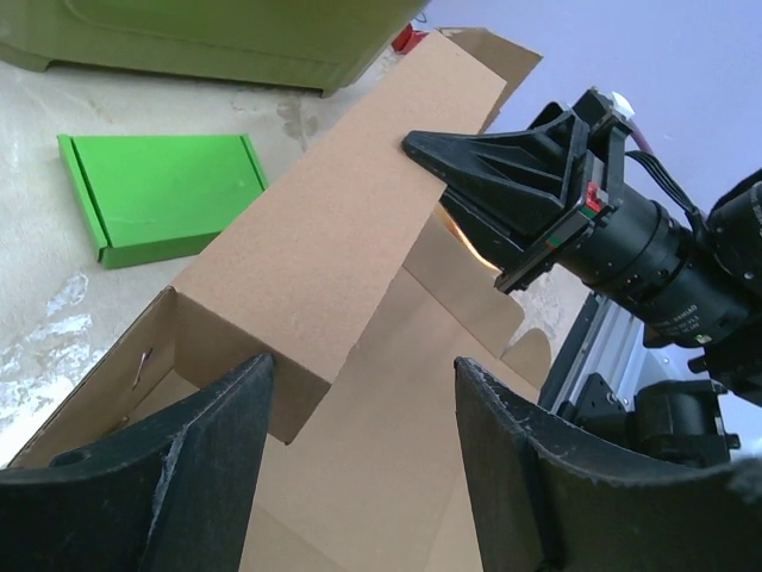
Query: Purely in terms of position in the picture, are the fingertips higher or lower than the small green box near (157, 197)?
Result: Lower.
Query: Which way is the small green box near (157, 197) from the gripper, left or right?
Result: Left.
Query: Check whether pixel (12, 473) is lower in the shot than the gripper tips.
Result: Yes.
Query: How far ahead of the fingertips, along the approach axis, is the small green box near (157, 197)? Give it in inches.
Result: Approximately 6.9 in.
